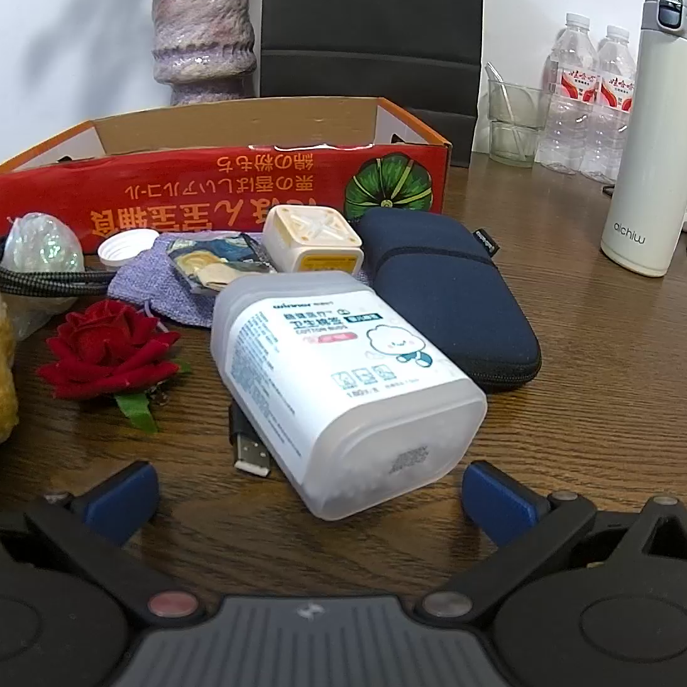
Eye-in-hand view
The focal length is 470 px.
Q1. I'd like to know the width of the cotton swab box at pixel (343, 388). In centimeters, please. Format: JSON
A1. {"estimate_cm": 6.3}

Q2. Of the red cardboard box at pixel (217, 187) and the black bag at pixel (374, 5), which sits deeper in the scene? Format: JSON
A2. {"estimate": "black bag"}

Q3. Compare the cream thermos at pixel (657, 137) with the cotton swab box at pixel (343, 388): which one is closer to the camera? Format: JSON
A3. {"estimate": "cotton swab box"}

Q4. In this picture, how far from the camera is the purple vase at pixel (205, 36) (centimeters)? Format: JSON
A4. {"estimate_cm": 44.3}

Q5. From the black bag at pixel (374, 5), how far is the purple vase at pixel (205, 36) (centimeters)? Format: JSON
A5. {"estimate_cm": 19.8}

